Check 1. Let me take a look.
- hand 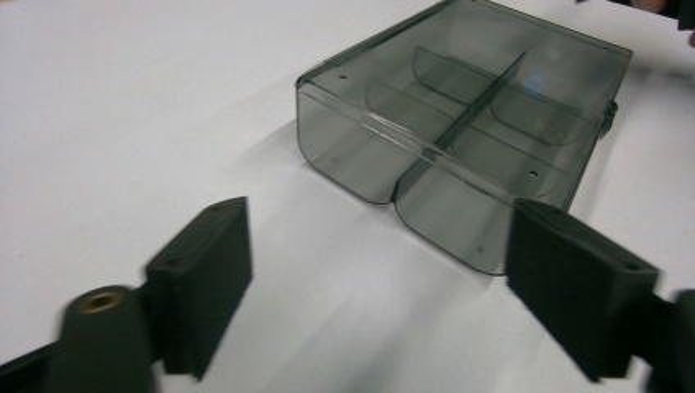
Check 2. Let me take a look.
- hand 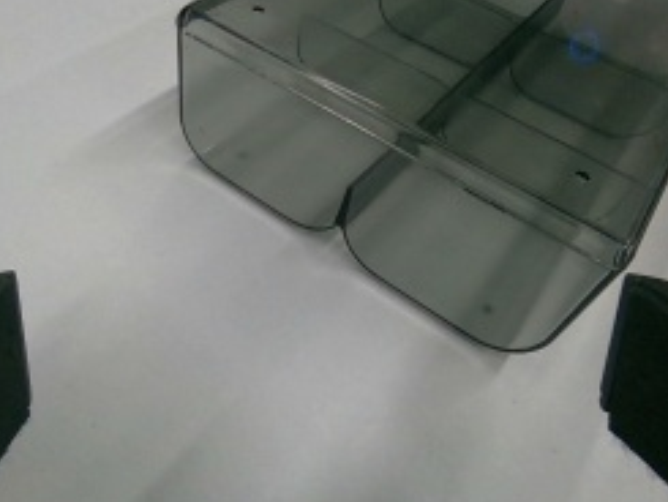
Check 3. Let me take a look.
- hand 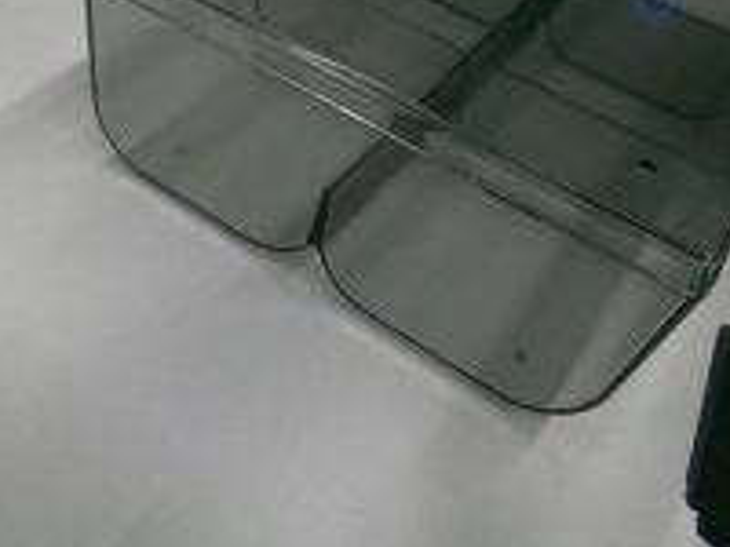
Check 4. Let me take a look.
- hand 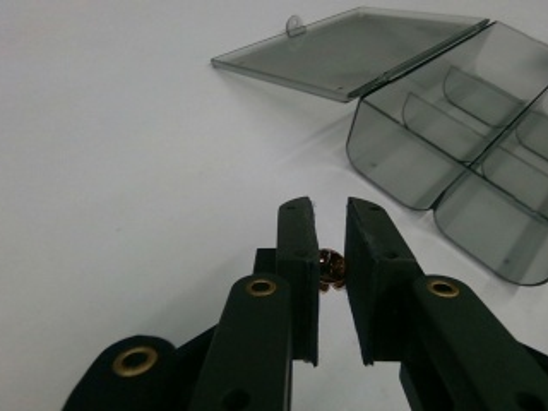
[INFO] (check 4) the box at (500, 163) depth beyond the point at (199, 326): 3.2in
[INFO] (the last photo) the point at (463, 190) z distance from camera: 6.7in
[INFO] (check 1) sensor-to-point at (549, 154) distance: 8.6in
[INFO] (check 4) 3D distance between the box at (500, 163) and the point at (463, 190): 3.6in
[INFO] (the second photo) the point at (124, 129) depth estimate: 7.6in
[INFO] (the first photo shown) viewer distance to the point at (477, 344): 5.5in
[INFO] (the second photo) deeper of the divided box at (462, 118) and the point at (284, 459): the divided box at (462, 118)
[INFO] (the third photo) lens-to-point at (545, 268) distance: 5.2in
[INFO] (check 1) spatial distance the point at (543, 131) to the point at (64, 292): 10.6in
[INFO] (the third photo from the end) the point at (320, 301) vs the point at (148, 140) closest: the point at (320, 301)
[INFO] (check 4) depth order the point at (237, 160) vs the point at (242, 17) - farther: the point at (242, 17)
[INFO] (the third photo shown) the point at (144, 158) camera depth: 6.8in
